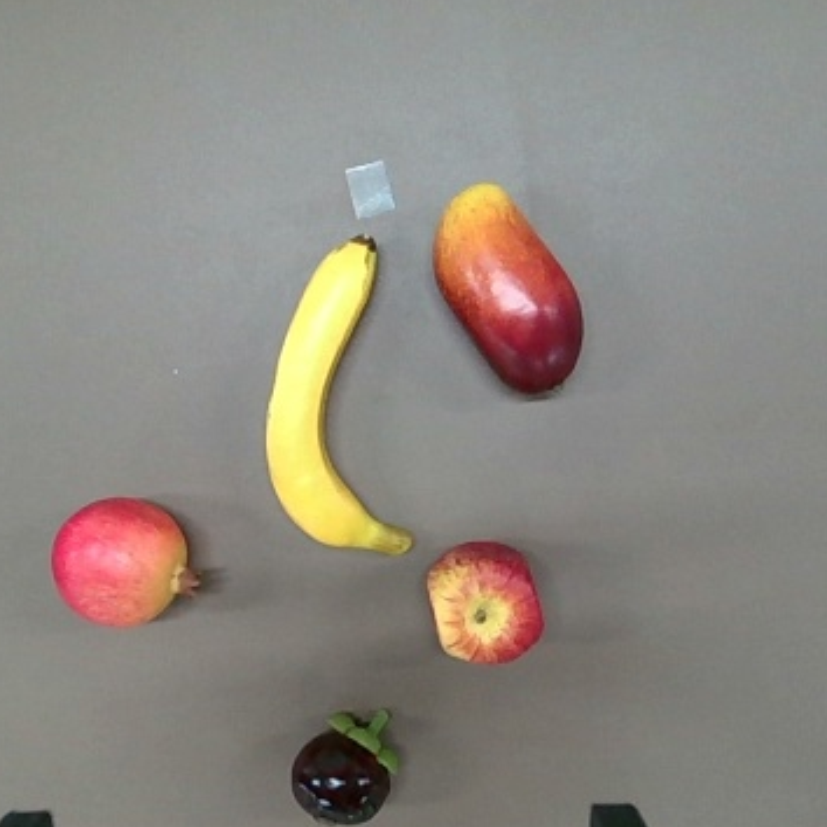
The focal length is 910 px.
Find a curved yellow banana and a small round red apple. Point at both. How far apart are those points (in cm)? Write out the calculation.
Curved yellow banana: at (314, 494), depth ≈ 53.9 cm
Small round red apple: at (484, 599), depth ≈ 51.2 cm
Gap across the image ≈ 11.5 cm
Depth gap = 53.9 − 51.2 = 2.7 cm
Distance = √(gap across the image² + depth gap²) = √(11.5² + 2.7²) = 11.8 cm
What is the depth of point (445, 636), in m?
0.518
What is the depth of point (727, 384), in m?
0.544
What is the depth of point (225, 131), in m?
0.537
